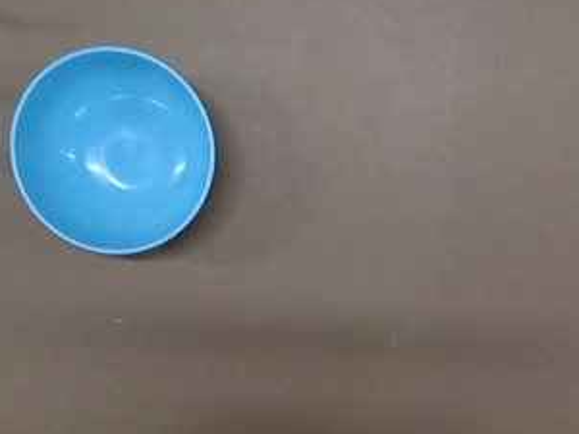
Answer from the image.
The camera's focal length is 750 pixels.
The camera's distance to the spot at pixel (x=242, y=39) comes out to 21.7 inches.
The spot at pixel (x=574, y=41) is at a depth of 20.9 inches.
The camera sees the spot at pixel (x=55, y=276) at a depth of 22.5 inches.
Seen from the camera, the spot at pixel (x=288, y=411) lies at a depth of 22.1 inches.
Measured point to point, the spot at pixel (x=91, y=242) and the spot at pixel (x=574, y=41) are 14.4 inches apart.
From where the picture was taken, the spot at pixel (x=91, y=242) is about 20.6 inches away.
